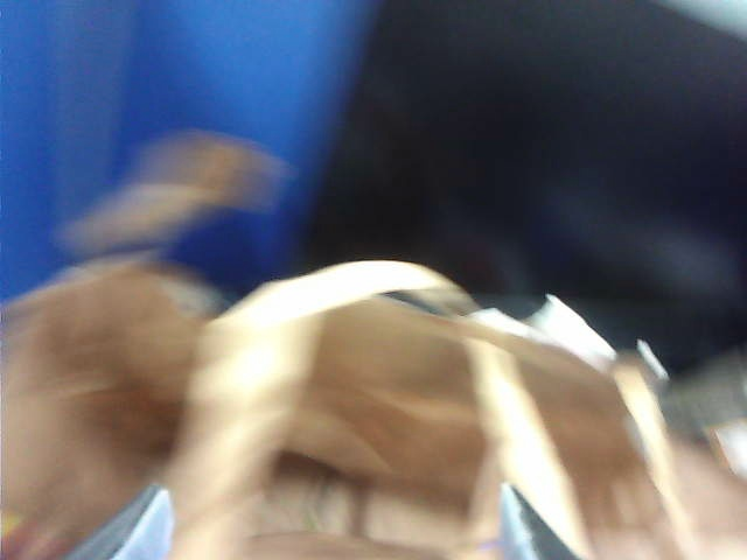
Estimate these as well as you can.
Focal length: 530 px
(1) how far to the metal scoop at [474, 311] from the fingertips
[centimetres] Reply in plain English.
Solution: I don't see any metal scoop in this image.
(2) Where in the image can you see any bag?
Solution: [349, 397]
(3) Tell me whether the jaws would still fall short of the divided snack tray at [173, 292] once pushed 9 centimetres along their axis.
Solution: The camera can't see the divided snack tray from here.
